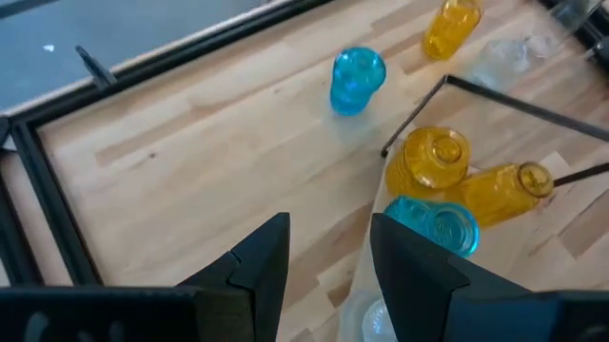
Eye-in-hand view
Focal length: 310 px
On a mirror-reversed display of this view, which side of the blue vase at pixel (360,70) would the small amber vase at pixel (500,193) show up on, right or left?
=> left
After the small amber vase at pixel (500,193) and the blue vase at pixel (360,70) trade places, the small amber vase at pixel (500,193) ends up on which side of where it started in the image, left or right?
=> left
